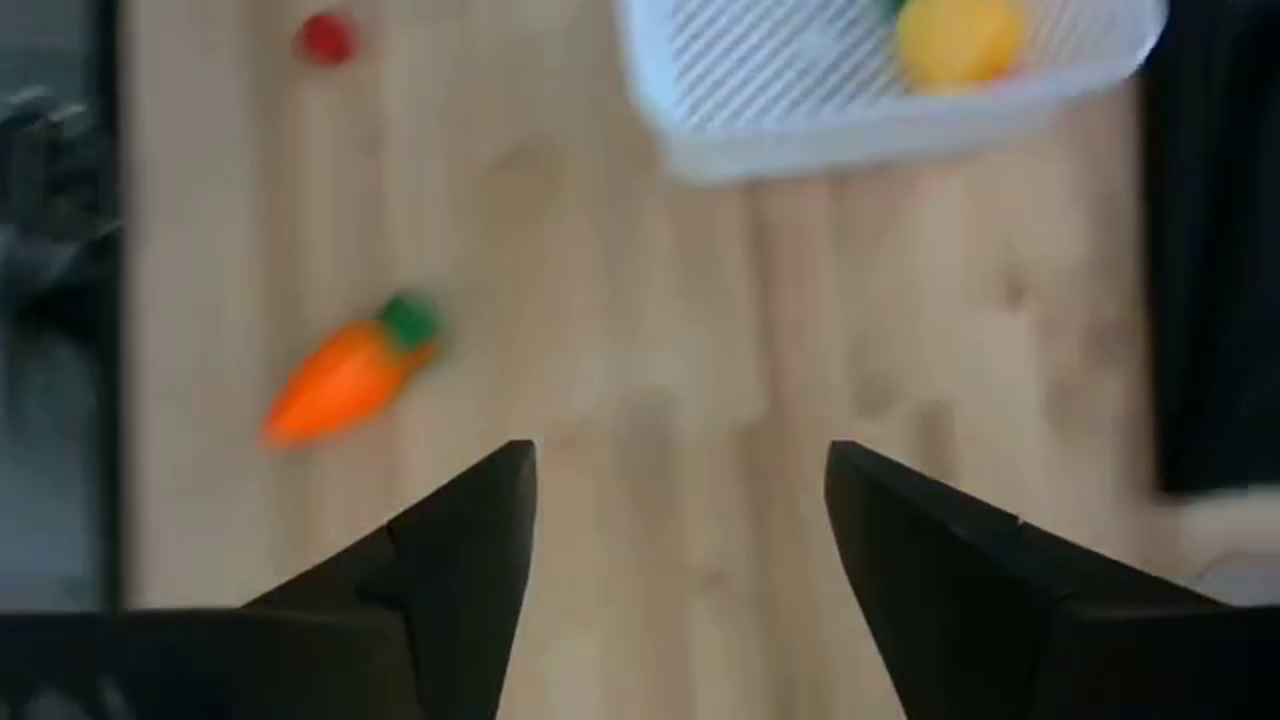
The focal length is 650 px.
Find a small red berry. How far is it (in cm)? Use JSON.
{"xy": [327, 33], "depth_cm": 33.0}
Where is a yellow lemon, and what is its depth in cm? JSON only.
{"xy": [963, 37], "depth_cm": 29.8}
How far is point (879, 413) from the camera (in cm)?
31.3
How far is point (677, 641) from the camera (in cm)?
30.9
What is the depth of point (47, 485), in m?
0.332
